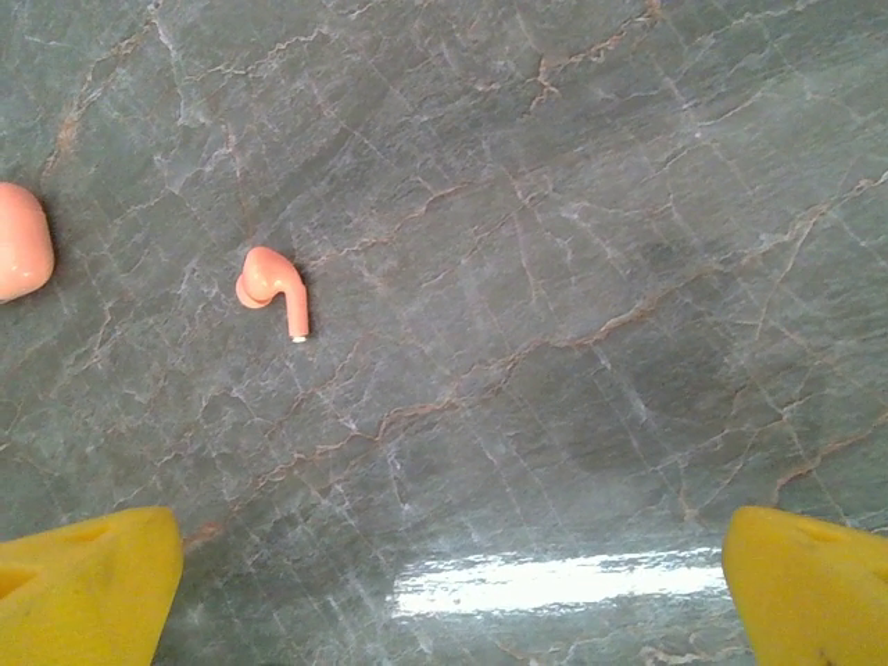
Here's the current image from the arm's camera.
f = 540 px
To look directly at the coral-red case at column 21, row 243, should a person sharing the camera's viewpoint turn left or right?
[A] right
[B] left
B

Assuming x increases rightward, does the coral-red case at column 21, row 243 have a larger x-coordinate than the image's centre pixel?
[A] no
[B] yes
A

